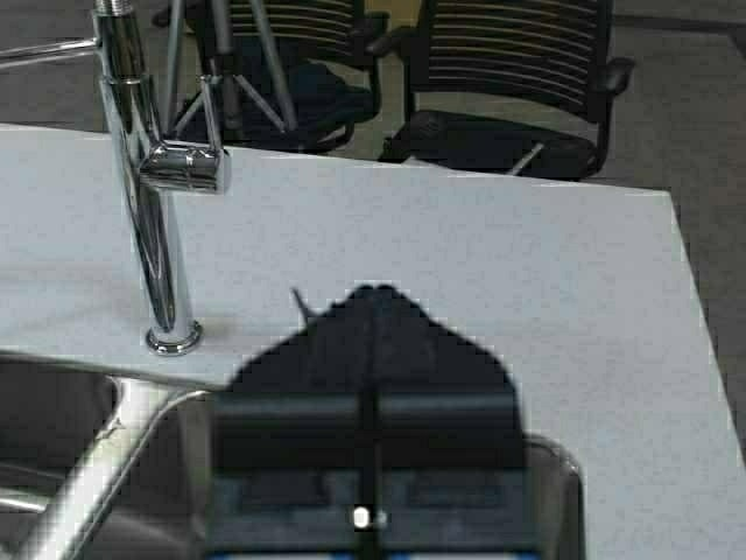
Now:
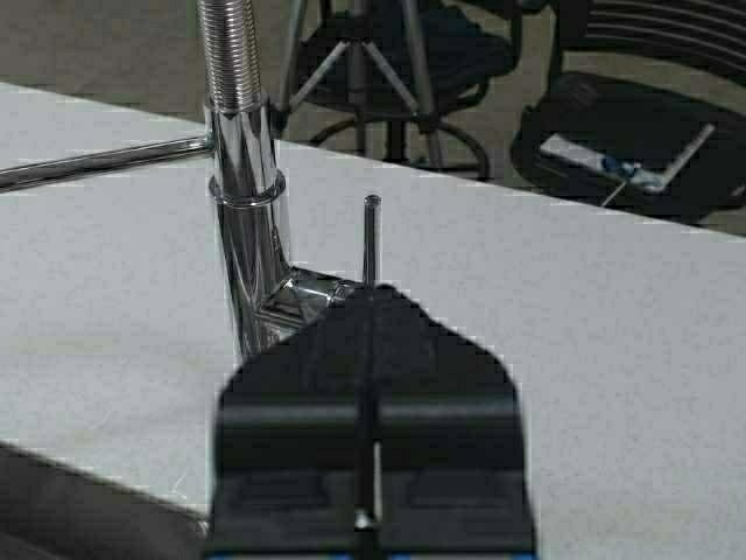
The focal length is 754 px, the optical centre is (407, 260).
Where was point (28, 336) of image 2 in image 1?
out of view
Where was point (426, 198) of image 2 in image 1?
[280, 160]
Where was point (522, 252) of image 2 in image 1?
[356, 187]
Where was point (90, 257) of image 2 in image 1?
[1, 210]
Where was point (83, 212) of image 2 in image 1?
out of view
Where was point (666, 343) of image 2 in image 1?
[463, 230]
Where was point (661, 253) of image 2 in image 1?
[465, 181]
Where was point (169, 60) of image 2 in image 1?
hidden
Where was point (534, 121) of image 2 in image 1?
[394, 148]
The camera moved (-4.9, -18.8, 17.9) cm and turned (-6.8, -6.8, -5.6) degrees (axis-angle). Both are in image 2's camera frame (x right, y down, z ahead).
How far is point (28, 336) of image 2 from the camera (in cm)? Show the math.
Match in image 1: out of view, so can't triangulate
Depth by eye: about 58.6 cm
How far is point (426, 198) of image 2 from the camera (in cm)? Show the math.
Match in image 1: (280, 160)
Lens distortion: small
Without the rotation = (280, 160) rotated by (6.8, 6.8, 5.6) degrees = (384, 61)
Disparity in y = 61 - 198 = -137 px
Pixels from centre = 61 - 260 = -199 px
Depth = (focal length * move down - pixels from centre * move ahead) / disparity = (754 * (-18.8) - (-199) * 17.9) / (-137) = (-14175.2 - (-3562.1)) / (-137) = -10613.1 / (-137) = 77.5 cm
